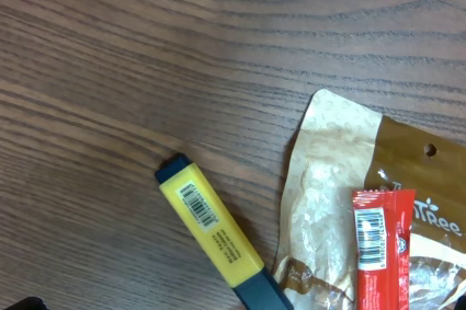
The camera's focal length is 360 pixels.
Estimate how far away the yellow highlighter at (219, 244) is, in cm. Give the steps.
Actual span ≈ 2.4 cm
Opposite edges: (207, 253), (241, 230)
Span in the image = √((241 - 207)² + (253 - 230)²) = 41 px
Distance from the camera = focal length × actual span / span in the image = 360 × 2.4 / 41 = 21.1 cm
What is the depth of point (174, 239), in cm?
22.7
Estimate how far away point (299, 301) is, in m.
0.21
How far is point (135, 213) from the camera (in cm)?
22.3
